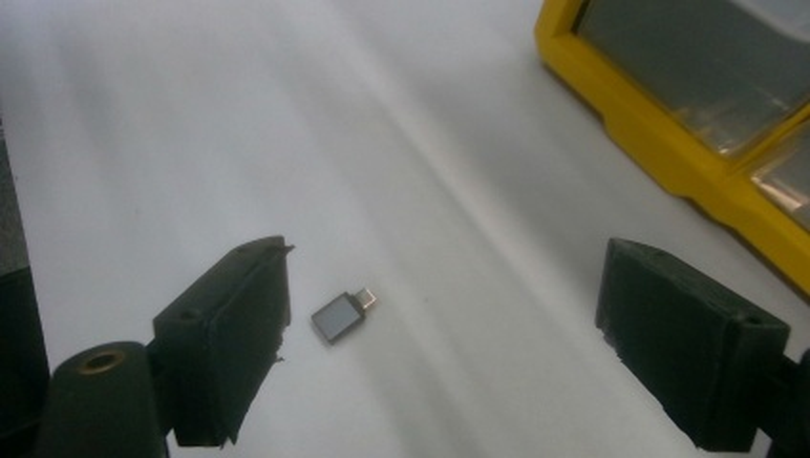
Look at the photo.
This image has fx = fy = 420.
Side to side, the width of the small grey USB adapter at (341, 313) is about 14 mm.
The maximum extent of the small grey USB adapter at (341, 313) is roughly 26 mm.
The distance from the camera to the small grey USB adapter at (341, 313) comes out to 175 mm.
